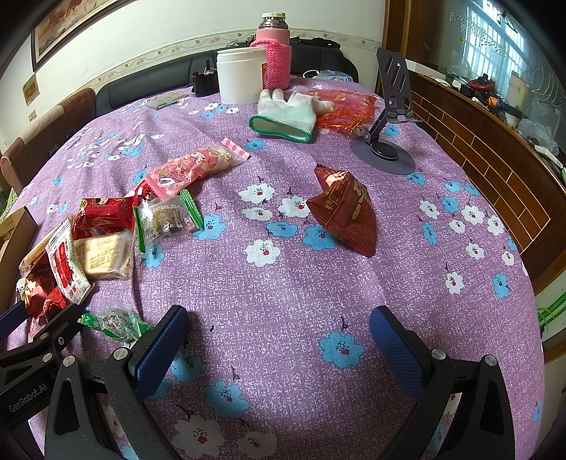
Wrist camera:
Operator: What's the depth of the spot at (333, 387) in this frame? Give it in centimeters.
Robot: 9
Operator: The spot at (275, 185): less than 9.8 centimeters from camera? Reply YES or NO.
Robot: NO.
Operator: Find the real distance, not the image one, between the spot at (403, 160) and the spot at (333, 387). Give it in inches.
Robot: 9
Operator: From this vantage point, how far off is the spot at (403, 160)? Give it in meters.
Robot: 0.21
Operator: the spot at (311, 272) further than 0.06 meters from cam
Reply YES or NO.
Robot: YES.
